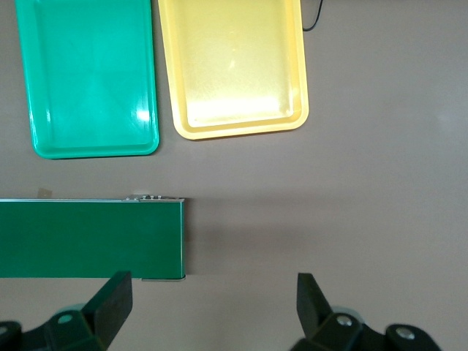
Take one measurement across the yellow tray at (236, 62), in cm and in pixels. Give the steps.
True span ≈ 26.3 cm
Edge pixels: (168, 70), (304, 59)
Span in the image = √((304 − 168)² + (70 − 59)²) = 136 px
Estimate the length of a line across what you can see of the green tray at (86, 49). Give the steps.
True span ≈ 24.8 cm
Edge pixels: (25, 80), (153, 73)
Span in the image = √((153 − 25)² + (80 − 73)²) = 128 px
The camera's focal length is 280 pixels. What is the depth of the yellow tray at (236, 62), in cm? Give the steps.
Distance = focal length × true span ÷ span in the image = 280 × 26.3 ÷ 136 = 54.1 cm
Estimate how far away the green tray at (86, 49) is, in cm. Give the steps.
Distance = focal length × true span ÷ span in the image = 280 × 24.8 ÷ 128 = 54.2 cm
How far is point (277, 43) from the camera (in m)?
0.559
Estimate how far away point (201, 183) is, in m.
0.589
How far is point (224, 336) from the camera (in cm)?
62.5
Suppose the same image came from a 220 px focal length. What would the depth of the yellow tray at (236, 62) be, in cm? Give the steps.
Distance = focal length × true span ÷ span in the image = 220 × 26.3 ÷ 136 = 42.5 cm
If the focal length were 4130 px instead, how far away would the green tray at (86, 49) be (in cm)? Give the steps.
Distance = focal length × true span ÷ span in the image = 4130 × 24.8 ÷ 128 = 800.2 cm
